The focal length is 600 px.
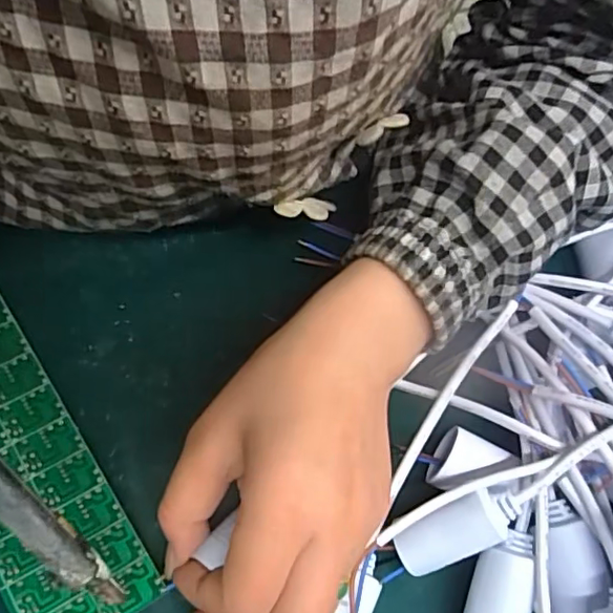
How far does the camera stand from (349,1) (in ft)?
0.626

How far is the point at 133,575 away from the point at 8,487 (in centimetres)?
7.5

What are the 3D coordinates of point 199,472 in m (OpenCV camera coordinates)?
(-0.041, 0.065, 0.222)

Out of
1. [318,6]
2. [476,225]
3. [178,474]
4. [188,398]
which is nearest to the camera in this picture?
[318,6]

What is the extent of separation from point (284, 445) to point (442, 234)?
111 millimetres

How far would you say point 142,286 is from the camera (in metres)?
0.323

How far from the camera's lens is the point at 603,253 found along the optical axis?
32.0 cm

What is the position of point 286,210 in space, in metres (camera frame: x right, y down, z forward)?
(-0.010, -0.041, 0.298)

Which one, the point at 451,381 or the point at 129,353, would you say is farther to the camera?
the point at 129,353

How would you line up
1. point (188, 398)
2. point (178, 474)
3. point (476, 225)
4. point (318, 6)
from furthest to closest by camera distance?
point (188, 398) → point (476, 225) → point (178, 474) → point (318, 6)

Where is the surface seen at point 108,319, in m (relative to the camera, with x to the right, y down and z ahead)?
(-0.102, 0.010, 0.313)

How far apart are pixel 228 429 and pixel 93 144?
4.38 inches

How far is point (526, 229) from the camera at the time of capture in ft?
0.830

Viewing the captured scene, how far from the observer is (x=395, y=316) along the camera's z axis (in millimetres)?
251

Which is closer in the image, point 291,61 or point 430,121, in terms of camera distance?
point 291,61

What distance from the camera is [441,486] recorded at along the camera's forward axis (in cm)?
25.5

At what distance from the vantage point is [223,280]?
326 mm

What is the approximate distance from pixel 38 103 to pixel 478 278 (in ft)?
0.571

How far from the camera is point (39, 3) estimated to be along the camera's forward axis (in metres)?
0.191

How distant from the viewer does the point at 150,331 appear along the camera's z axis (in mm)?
311

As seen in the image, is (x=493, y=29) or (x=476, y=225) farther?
(x=493, y=29)

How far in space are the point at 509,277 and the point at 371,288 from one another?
0.068 m

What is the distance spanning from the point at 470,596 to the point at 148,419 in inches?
6.64
